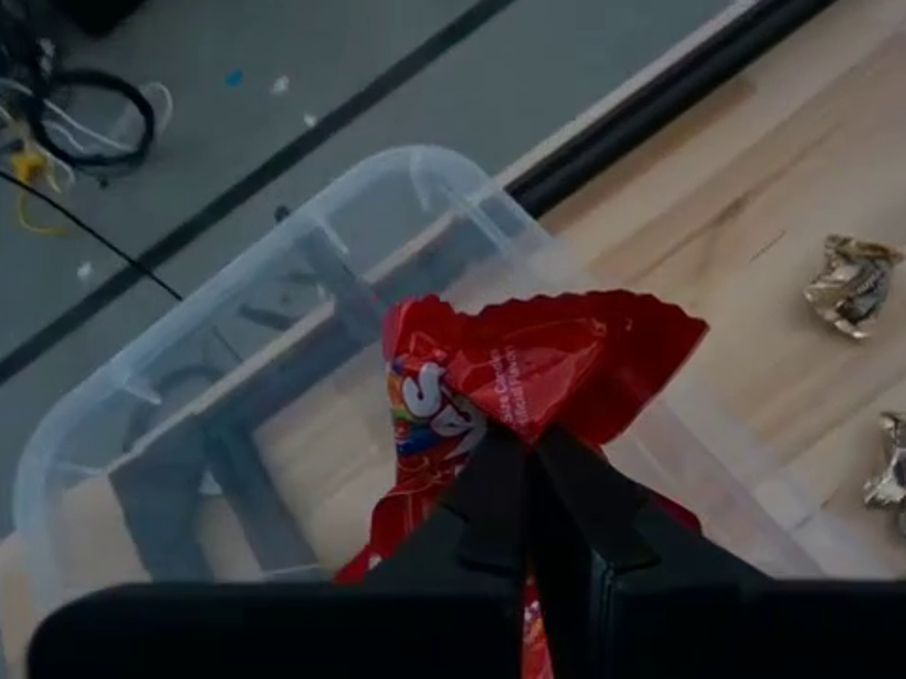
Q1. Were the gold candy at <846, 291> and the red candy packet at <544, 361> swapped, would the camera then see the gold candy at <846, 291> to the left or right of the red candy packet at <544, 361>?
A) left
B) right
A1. A

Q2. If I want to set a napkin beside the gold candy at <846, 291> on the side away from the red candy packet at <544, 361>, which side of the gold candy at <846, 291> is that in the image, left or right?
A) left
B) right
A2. B

